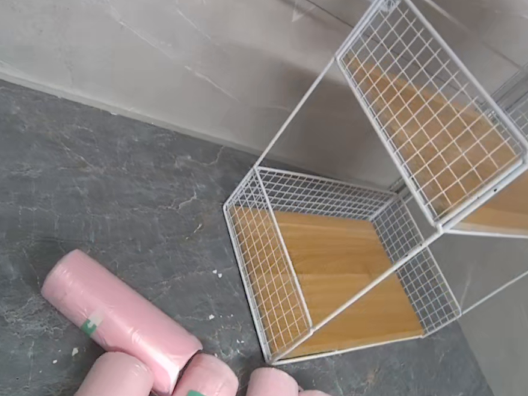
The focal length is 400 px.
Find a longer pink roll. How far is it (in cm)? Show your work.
Position in the image: (122, 321)
Edges: (57, 263), (180, 370)
Apparent size = √((180 - 57)² + (370 - 263)²) = 163 px
Actual size ≈ 12.8 cm
Distance from the camera = focal length × actual size / apparent size = 400 × 12.8 / 163 = 31.4 cm
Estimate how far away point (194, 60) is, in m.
0.530
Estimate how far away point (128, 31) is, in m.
0.481
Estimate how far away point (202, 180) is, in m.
0.543
